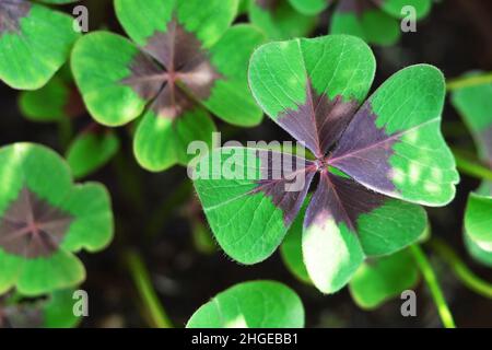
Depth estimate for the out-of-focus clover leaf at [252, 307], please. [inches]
9 inches
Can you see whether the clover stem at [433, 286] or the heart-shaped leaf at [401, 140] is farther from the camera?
the clover stem
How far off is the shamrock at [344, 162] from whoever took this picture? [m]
0.22 meters
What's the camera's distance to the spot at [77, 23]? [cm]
23 centimeters
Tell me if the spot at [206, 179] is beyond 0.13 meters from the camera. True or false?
true
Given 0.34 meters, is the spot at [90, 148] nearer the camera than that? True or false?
true
